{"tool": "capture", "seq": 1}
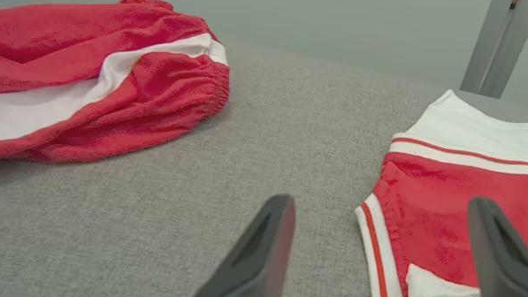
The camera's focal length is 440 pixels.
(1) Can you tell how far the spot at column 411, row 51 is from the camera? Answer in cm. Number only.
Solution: 70.1
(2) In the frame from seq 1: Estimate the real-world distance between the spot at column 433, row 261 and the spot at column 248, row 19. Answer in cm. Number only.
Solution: 61.5
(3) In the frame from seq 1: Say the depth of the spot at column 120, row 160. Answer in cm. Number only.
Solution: 27.6
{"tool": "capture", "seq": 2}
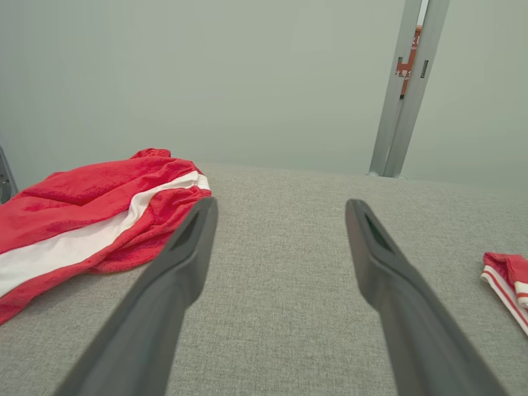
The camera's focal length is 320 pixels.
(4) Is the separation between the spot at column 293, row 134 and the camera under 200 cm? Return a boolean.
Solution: true
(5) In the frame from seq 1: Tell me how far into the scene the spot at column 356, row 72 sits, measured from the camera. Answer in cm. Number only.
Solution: 42.3
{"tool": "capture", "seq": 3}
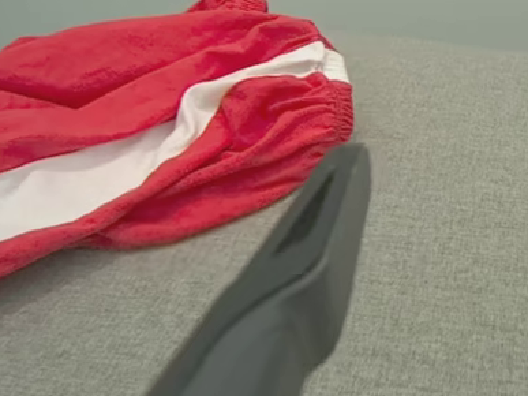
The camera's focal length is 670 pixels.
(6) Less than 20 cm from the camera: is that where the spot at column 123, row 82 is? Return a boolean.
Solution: false
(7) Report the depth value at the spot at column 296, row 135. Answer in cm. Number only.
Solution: 30.5
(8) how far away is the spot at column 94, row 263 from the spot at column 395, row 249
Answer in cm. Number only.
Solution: 11.8
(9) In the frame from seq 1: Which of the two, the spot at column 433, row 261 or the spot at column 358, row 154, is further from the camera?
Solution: spot at column 358, row 154
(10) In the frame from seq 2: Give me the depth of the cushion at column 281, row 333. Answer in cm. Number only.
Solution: 22.6
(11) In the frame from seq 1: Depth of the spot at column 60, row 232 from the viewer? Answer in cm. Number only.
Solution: 23.0
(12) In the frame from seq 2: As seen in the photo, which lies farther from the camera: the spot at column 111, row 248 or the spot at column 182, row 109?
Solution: spot at column 182, row 109
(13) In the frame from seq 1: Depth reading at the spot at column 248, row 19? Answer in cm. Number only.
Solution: 74.9
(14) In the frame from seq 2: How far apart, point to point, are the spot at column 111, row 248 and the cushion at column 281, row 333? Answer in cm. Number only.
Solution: 15.6
